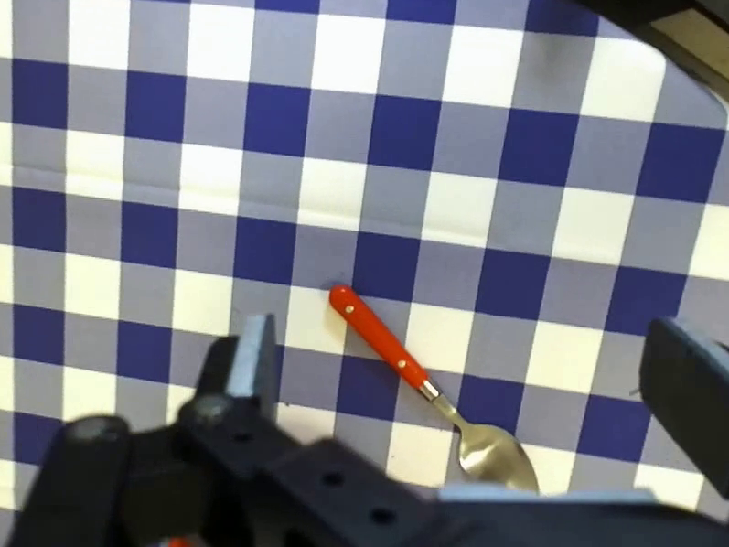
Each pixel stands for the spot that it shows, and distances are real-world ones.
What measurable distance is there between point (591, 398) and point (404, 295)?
0.454 ft

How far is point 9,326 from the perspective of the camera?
1.575 ft

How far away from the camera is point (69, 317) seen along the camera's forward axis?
473 millimetres

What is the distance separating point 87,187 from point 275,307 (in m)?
0.152

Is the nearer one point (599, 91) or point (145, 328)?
point (599, 91)

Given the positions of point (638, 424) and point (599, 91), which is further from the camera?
point (638, 424)

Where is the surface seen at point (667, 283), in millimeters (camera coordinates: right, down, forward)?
(186, 6, 425)

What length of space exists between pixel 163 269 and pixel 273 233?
0.272 feet

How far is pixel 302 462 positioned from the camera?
93 millimetres

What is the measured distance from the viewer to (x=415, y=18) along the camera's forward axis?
40.0cm

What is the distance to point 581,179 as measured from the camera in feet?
1.360

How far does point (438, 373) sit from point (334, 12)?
241mm

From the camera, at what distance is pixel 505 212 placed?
0.424m

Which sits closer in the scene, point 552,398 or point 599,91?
point 599,91

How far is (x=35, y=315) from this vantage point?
1.560 ft

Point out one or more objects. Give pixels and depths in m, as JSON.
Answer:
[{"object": "spoon", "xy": [379, 337], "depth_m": 0.441}]

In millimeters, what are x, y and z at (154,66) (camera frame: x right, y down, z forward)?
(-135, -133, 422)

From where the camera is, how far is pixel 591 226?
421 millimetres
